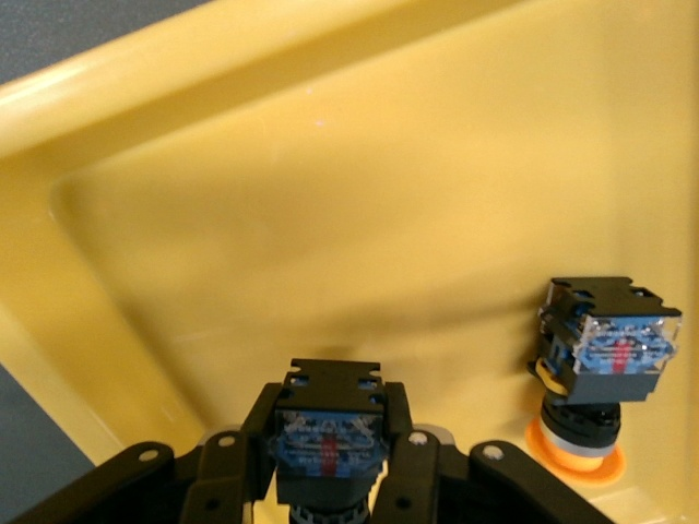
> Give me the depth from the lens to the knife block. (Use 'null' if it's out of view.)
null
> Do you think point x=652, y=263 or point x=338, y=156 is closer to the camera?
point x=338, y=156
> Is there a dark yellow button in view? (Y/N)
Y
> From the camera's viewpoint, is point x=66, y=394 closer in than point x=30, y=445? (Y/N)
Y
